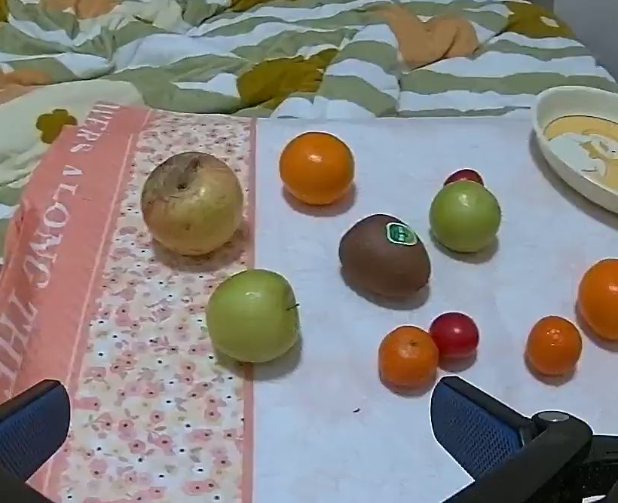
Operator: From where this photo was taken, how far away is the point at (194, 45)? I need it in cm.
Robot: approx. 97.8 centimeters
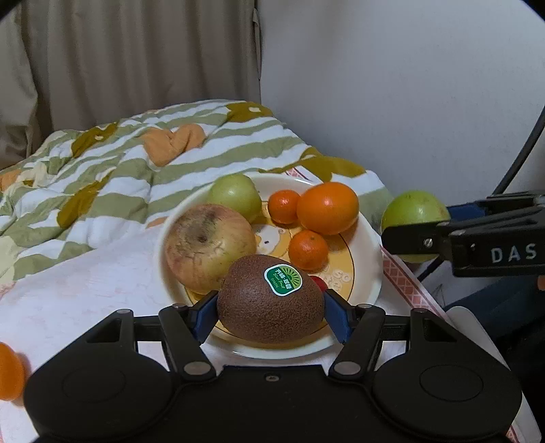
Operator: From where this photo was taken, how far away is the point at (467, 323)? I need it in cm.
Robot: approx. 16.8 centimeters
